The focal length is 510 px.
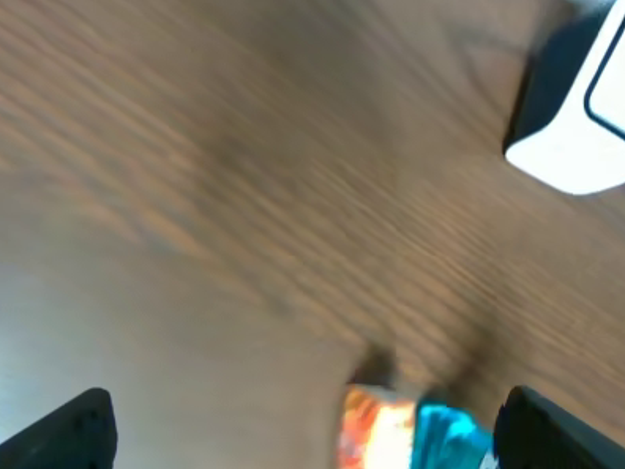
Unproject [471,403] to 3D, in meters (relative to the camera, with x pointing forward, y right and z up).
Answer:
(0.377, 0.116, -0.124)

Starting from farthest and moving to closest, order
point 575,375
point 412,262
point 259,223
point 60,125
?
point 575,375 → point 412,262 → point 259,223 → point 60,125

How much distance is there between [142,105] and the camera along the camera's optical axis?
299 mm

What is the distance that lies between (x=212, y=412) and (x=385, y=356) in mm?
122

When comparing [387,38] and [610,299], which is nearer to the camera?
[387,38]

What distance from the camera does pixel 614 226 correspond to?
1.450 ft

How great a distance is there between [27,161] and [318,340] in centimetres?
20.1

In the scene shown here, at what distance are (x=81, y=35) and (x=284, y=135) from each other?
132 mm

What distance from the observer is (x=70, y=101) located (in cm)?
28.4

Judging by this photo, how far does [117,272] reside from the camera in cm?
28.9

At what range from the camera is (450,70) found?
0.384m

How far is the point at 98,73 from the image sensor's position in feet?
0.952

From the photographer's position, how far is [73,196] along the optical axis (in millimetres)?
282

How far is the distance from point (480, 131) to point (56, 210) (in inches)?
11.77

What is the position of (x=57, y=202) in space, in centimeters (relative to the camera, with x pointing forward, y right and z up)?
(27.9, -14.1, 1.7)

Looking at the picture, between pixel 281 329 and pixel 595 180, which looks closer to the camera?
pixel 281 329

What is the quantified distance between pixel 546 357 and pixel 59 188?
1.213ft

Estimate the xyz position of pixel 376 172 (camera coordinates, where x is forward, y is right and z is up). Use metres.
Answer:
(0.356, 0.044, 0.042)

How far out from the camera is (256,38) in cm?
32.8

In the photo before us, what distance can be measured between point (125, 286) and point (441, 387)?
227 millimetres

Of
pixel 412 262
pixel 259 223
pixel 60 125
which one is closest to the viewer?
pixel 60 125

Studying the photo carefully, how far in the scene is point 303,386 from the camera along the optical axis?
0.328 metres

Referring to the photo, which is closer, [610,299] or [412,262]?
[412,262]
